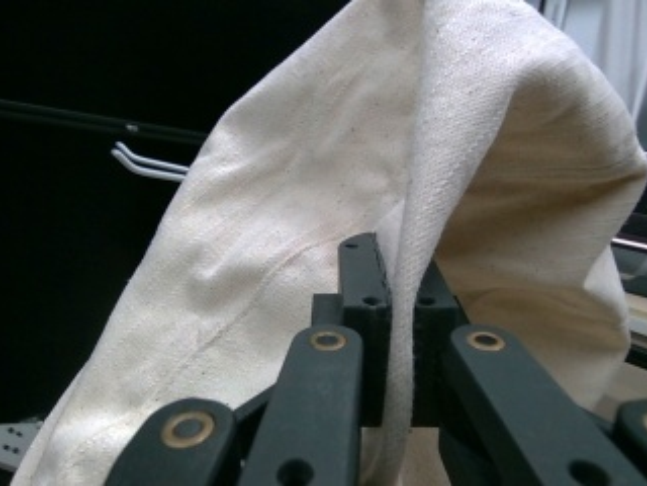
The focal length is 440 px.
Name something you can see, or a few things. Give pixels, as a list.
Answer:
- fabric [399, 173]

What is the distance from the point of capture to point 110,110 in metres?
0.87

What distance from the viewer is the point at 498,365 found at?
6.4 centimetres

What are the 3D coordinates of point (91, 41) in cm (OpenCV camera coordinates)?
(-42.8, -37.4, 82.7)

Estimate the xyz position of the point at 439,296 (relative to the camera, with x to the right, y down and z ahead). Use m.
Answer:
(0.022, 0.010, 0.083)

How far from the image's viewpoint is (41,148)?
0.86m

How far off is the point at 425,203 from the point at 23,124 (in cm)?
97.8

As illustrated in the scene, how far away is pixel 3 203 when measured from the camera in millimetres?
863

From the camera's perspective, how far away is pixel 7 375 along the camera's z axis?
0.94 meters

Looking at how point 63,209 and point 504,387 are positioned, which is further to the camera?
point 63,209

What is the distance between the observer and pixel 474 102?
91 mm

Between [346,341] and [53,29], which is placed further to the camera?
[53,29]

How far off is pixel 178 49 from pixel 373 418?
0.96 meters

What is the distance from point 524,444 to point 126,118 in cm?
97.3

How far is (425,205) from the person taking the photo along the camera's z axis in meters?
0.09

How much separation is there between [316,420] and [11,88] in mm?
972

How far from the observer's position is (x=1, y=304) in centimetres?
90.4

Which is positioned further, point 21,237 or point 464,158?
point 21,237
